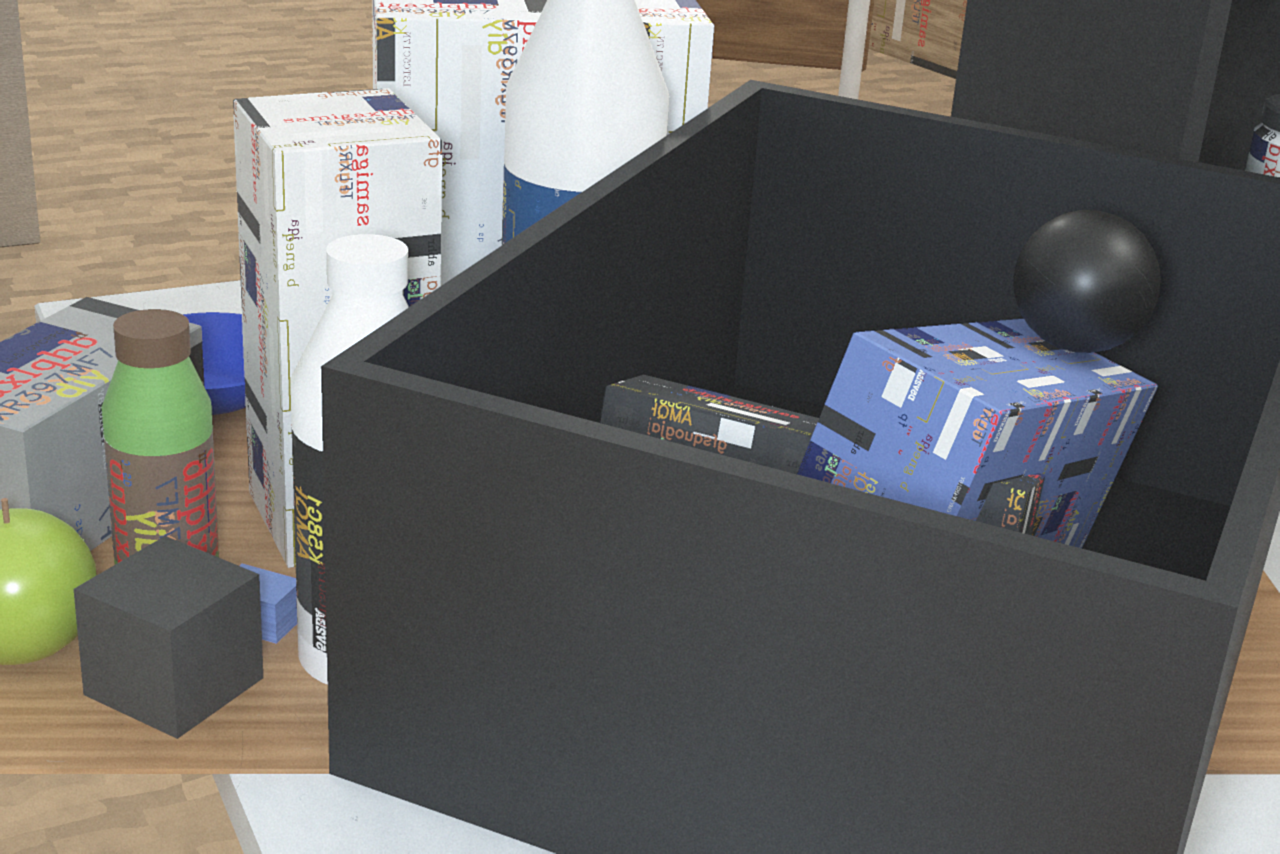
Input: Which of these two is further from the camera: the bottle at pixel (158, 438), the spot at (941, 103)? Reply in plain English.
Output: The spot at (941, 103) is the farther one.
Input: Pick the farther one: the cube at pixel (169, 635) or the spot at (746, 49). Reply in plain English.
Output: The spot at (746, 49) is the farther one.
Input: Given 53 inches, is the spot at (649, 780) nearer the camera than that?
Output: Yep
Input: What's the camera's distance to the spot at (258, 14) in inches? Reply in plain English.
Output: 190 inches.
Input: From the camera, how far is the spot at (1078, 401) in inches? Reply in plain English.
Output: Estimated at 29 inches.
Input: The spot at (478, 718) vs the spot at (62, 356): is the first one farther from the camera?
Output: Nope
